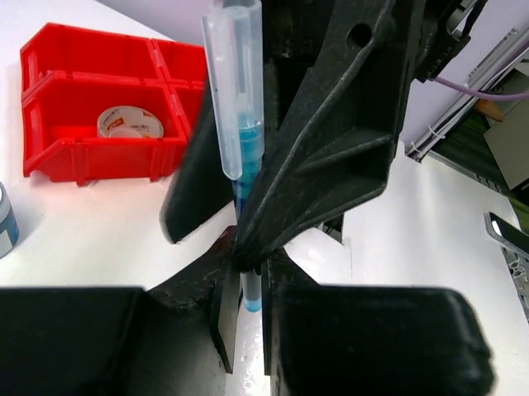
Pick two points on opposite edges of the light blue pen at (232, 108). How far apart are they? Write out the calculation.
True size ≈ 1.5 cm
Edge pixels: (214, 109), (263, 108)
Apparent size = √((263 - 214)² + (109 - 108)²) = 49 px
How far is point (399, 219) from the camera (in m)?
0.61
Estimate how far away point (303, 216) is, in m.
0.12
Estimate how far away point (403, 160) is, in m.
0.76
